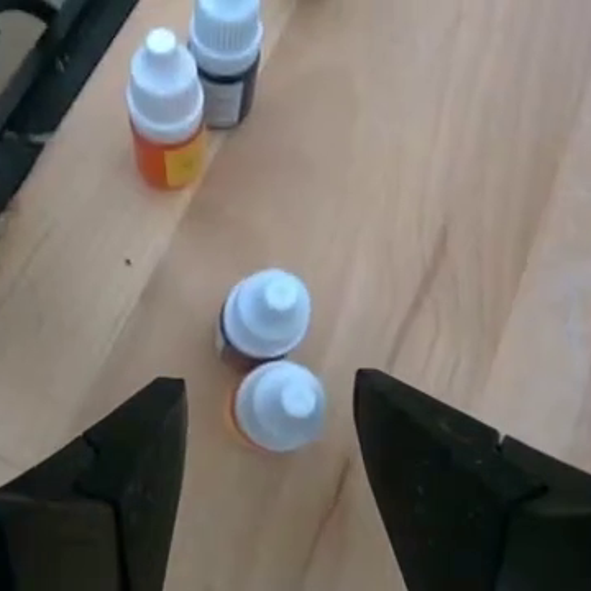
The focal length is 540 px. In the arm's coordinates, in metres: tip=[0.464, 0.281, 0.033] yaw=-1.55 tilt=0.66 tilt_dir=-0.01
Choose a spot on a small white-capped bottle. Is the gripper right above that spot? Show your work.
Small white-capped bottle: at (281, 403)
Going straight down, the gripper lands at: (273, 386)
Offset right in the picture: about -0.001 m
Offset up in the picture: about -0.005 m
Picture right, in the arm's axes = (cos(yaw), sin(yaw)) = (cos(-1.55), sin(-1.55)) = (0.021, -1.000)
Picture up, in the arm's axes = (-sin(yaw), cos(yaw)) = (1.000, 0.021)
Move = offset right * picture right + offset up * picture up = -0.001 * (0.021, -1.000) + (-0.005) * (1.000, 0.021) = (-0.005, 0.001) m
New position = tip + move = (0.464, 0.281) + (-0.005, 0.001) = (0.459, 0.282) m
Distance to move = sqrt((-0.005)^2 + 0.001^2) = 0.005 m
Lined up (within 0.02 m)? 0.005 < 0.02, so yes
